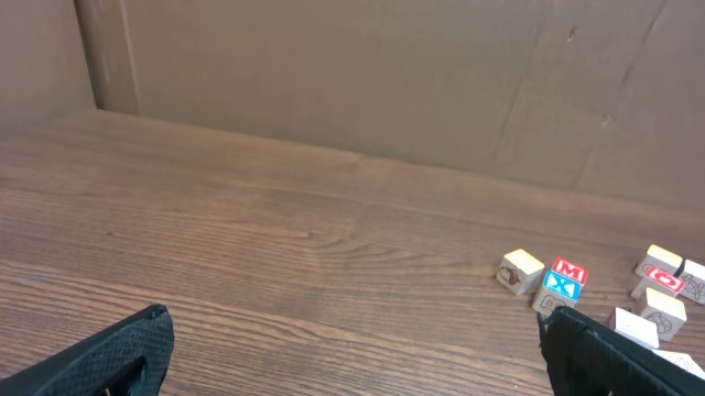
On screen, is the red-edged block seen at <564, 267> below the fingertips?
No
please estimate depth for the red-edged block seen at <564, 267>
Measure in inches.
14.0 inches
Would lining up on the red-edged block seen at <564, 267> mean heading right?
Yes
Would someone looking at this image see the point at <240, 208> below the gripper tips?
No
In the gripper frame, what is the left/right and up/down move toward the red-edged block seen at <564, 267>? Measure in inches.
Right by 8.3 inches; down by 5.7 inches
